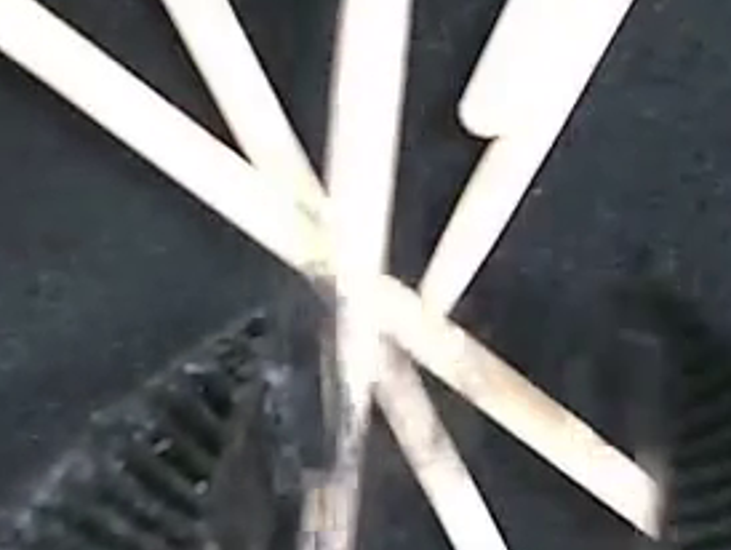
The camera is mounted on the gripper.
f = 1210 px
The distance from the camera to the surface at [161, 214] is 0.138 meters.
The surface at [548, 41] appears at a camera distance of 0.130 meters.
Looking through the camera, the surface at [305, 233] is about 0.140 meters away.
